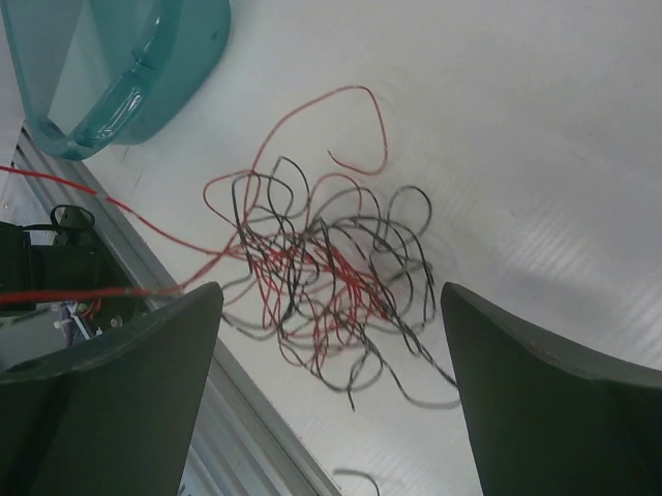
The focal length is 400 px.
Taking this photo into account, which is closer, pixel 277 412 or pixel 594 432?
pixel 594 432

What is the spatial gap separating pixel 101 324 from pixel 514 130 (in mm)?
449

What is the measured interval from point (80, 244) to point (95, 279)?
5.2cm

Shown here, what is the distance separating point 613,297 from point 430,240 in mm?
102

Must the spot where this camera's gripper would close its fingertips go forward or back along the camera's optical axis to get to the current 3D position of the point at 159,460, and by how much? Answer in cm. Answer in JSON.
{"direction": "back", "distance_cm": 5.0}

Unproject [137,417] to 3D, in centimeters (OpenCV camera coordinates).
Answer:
(-4.3, 3.8, 8.8)

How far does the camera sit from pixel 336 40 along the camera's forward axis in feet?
1.00

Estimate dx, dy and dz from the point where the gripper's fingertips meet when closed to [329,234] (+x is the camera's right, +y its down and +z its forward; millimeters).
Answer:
(-2, -27, 150)

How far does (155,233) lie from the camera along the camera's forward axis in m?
0.42

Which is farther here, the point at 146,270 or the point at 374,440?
the point at 146,270

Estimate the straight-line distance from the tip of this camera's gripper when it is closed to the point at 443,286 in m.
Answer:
0.12

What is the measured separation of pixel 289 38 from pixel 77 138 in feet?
0.67

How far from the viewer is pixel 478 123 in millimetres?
247

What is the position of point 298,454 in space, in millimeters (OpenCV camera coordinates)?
(-27, 161, 310)

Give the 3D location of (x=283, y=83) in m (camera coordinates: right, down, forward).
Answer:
(-0.040, -0.133, 0.329)

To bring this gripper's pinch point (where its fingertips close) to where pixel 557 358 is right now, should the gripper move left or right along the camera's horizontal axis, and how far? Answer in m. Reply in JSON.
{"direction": "right", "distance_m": 0.048}

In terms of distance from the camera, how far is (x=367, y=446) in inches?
10.95

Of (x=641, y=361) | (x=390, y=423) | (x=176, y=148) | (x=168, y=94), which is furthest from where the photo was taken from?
(x=176, y=148)

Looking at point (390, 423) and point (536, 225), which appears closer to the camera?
point (536, 225)

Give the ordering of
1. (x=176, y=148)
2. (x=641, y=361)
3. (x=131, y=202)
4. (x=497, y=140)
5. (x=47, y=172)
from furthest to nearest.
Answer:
1. (x=47, y=172)
2. (x=131, y=202)
3. (x=176, y=148)
4. (x=497, y=140)
5. (x=641, y=361)

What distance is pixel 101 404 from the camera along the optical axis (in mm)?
75

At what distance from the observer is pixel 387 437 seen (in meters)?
0.27

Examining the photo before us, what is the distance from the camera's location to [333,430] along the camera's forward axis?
11.55 inches

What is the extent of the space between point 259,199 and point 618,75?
0.25 meters

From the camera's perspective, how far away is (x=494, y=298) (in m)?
0.24

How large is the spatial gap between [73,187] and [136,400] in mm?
531

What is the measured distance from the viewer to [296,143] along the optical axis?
0.32m
